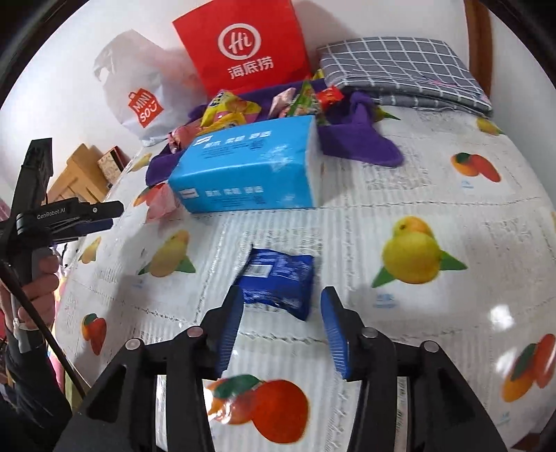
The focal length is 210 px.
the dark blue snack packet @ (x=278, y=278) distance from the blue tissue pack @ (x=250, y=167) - 3.8 in
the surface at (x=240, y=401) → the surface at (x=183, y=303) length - 4.0 in
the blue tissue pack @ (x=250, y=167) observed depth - 6.9 in
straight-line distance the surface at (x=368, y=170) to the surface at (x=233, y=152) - 5.6 in
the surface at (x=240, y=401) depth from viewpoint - 4.8 in
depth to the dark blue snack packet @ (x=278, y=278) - 5.9 in
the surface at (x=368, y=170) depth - 8.3 in
